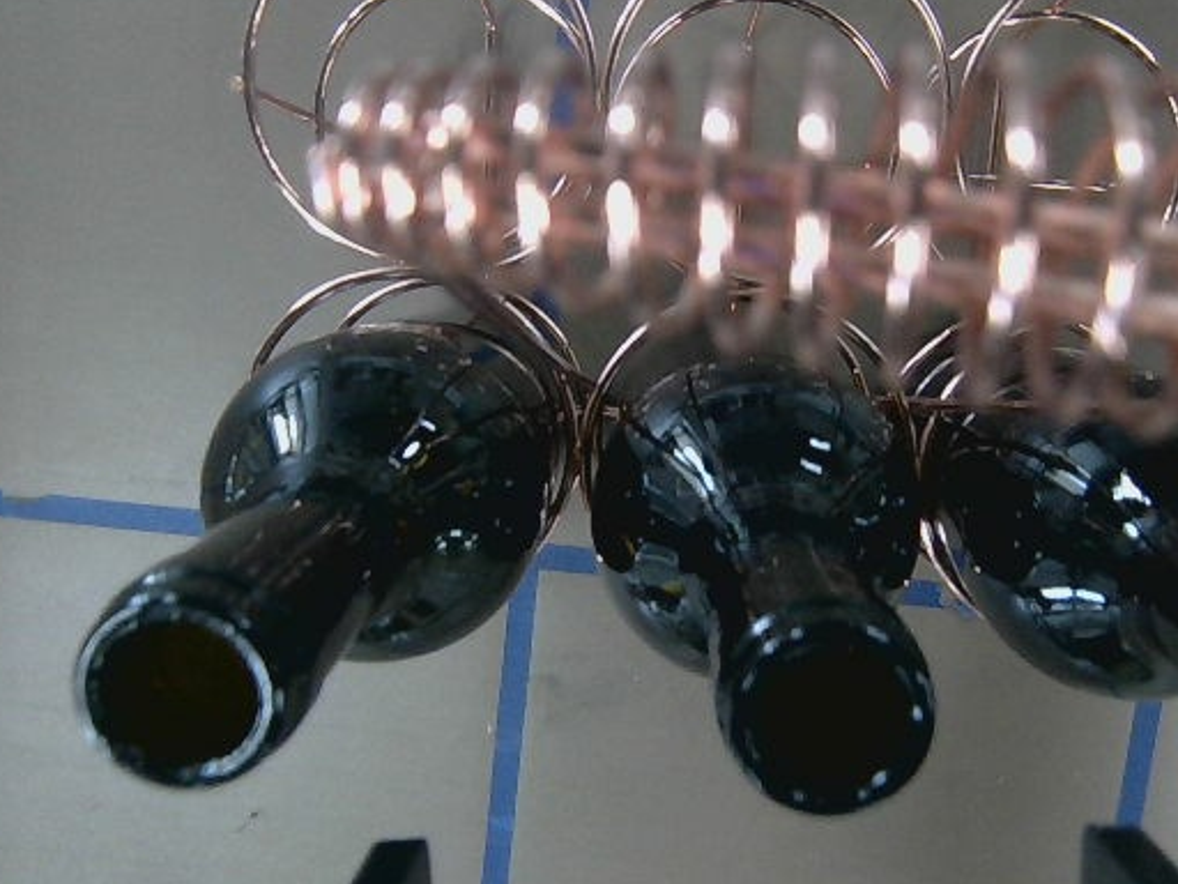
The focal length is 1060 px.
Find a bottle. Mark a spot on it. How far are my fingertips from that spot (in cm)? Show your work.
Where the fingertips would meet: at (750, 856), depth: about 16.0 cm
Bottle: at (385, 468), depth: about 19.2 cm
Ahead = object depth - fingertip depth = 19.2 - 16.0 = 3.2 cm
Right of the fingertips: about -6.4 cm
Down from the fingertips: about -5.8 cm
Straight-line distance = sqrt(ahead^2 + right^2 + down^2) = sqrt(3.2^2 + (-6.4)^2 + (-5.8)^2) = 9.2 cm
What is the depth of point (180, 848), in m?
0.402
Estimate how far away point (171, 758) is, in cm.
13.3
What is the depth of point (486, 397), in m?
0.223
